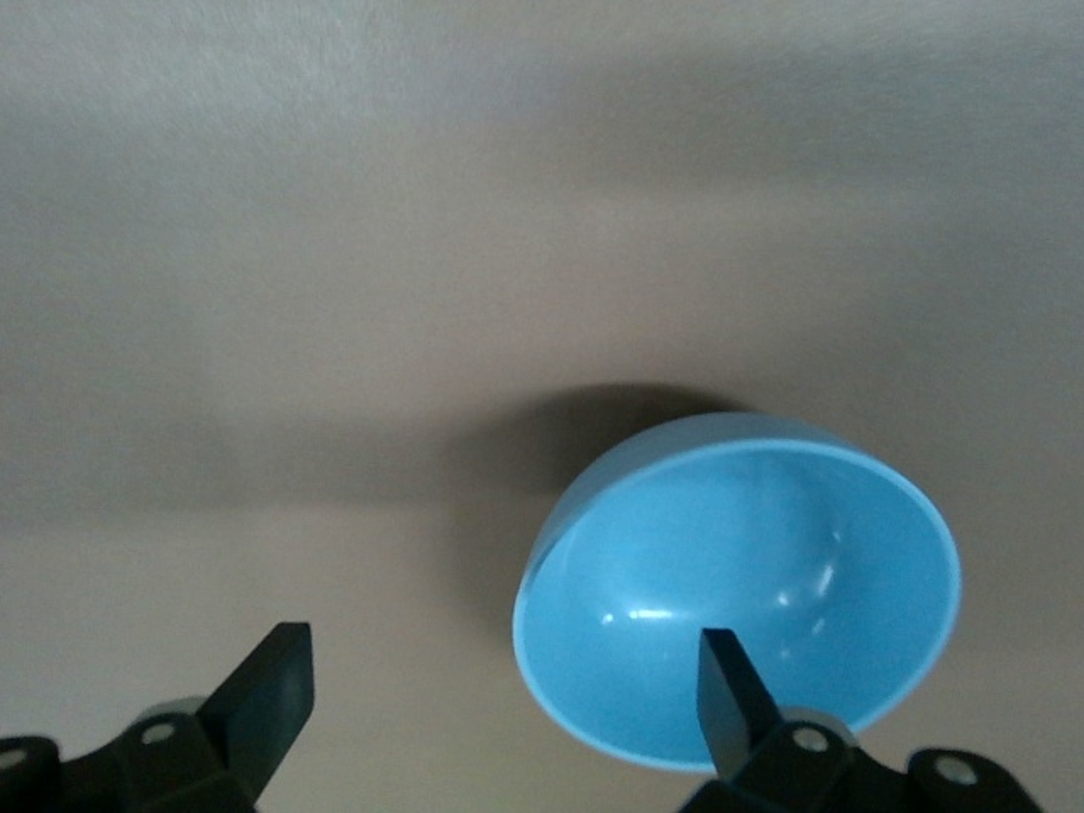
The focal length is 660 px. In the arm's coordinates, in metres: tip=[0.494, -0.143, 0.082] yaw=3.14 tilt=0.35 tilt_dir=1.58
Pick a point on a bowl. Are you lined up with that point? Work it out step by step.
Bowl: at (757, 525)
Going straight down, the gripper lands at: (517, 484)
Offset right in the image ≈ 0.086 m
Offset up in the image ≈ -0.012 m
Image right, in the arm's axes = (cos(yaw), sin(yaw)) = (cos(3.14), sin(3.14)) = (-1.000, 0.002)
Image up, in the arm's axes = (-sin(yaw), cos(yaw)) = (-0.002, -1.000)
Move = offset right * image right + offset up * image up = 0.086 * (-1.000, 0.002) + (-0.012) * (-0.002, -1.000) = (-0.086, 0.012) m
Target = tip + move = (0.494, -0.143) + (-0.086, 0.012) = (0.408, -0.131) m
Distance to move = sqrt((-0.086)^2 + 0.012^2) = 0.087 m
Lined up (within 0.02 m)? 0.087 >= 0.02, so no
